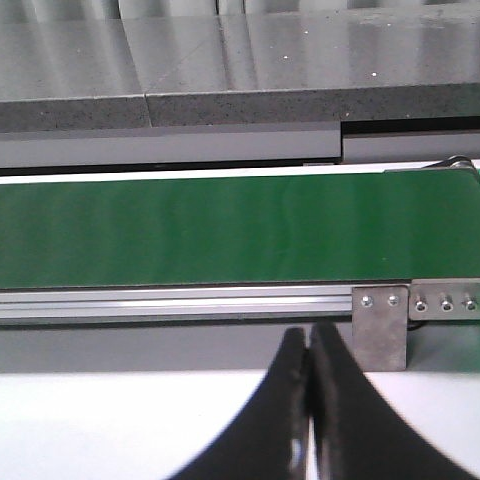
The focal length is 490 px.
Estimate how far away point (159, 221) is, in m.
0.365
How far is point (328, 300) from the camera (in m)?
0.297
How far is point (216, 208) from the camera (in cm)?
37.7
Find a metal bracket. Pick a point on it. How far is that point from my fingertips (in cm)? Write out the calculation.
Where the fingertips would meet: pixel (318, 363), depth: about 11.7 cm
Metal bracket: pixel (379, 307), depth: about 29.5 cm
Forward = object depth - fingertip depth = 29.5 - 11.7 = 17.8 cm
Right of the fingertips: about 4.1 cm
Down from the fingertips: about 1.5 cm
Total distance = sqrt(forward^2 + right^2 + down^2) = sqrt(17.8^2 + 4.1^2 + 1.5^2) = 18.3 cm
